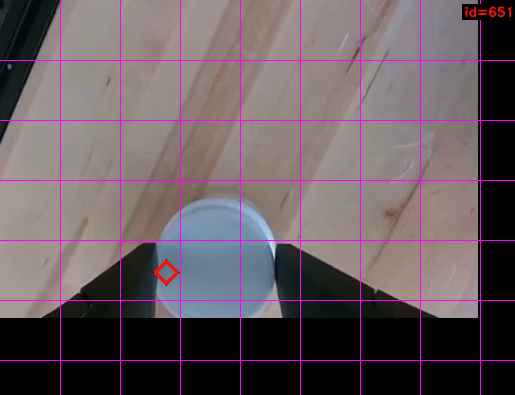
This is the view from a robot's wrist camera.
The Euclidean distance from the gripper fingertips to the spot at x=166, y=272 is 17 mm.
